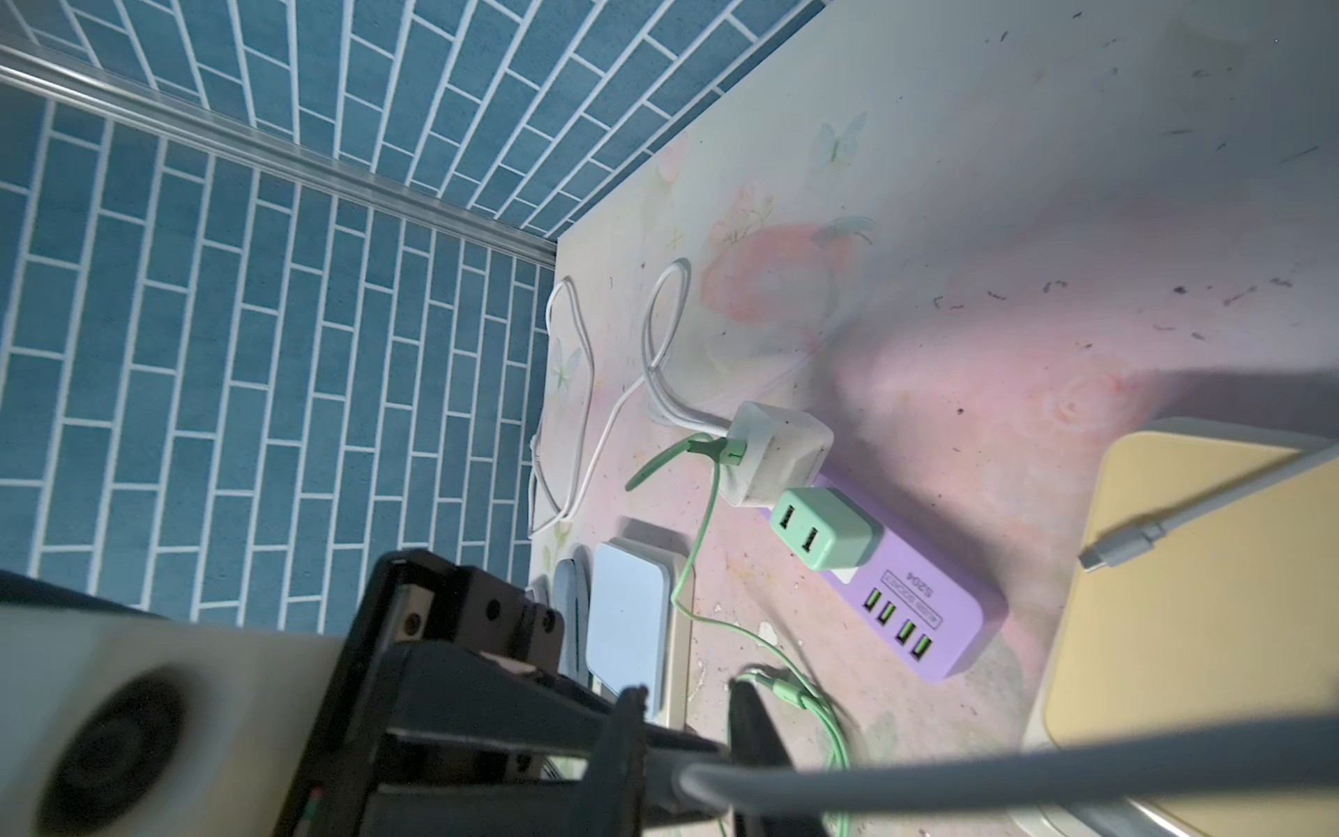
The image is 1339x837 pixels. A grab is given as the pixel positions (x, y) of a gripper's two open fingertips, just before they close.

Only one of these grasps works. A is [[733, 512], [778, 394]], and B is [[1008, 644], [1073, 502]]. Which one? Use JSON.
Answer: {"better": "A", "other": "finger_hits_object"}

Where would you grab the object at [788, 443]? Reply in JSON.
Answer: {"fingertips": [[739, 525], [786, 391]]}

